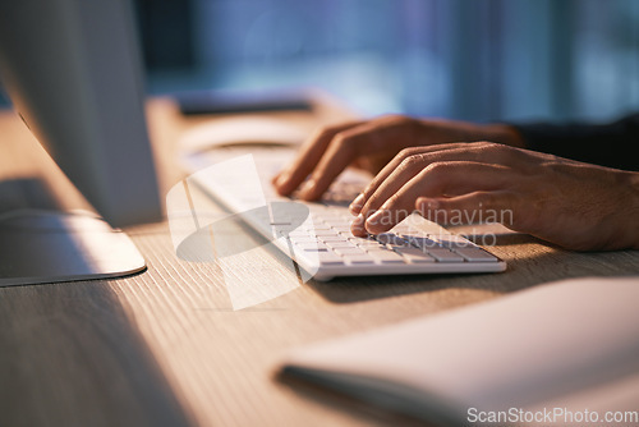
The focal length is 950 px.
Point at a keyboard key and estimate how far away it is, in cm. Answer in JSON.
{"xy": [476, 255], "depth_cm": 56.9}
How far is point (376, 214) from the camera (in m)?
0.59
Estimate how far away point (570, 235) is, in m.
0.60
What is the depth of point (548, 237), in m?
0.60
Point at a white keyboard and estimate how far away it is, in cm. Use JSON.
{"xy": [332, 226], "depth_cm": 62.2}
